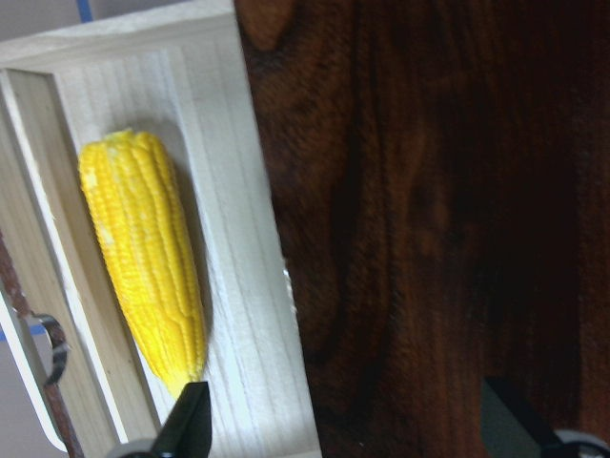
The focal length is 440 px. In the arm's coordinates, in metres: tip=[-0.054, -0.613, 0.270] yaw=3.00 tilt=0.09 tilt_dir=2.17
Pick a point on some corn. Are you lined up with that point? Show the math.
Corn: at (126, 169)
Spot straight below the gripper: (325, 322)
Error right in the image ≈ -0.105 m
Error up in the image ≈ 0.078 m
Image right, in the arm's axes = (cos(yaw), sin(yaw)) = (cos(3.00), sin(3.00)) = (-0.990, 0.141)
Image up, in the arm's axes = (-sin(yaw), cos(yaw)) = (-0.141, -0.990)
Move = error right × image right + error up × image up = -0.105 × (-0.990, 0.141) + 0.078 × (-0.141, -0.990) = (0.093, -0.092) m
Target = tip + move = (-0.054, -0.613) + (0.093, -0.092) = (0.039, -0.705) m
Length of the move = √(0.093² + (-0.092)²) = 0.131 m
Lined up (within 0.02 m)? 0.131 ≥ 0.02, so no
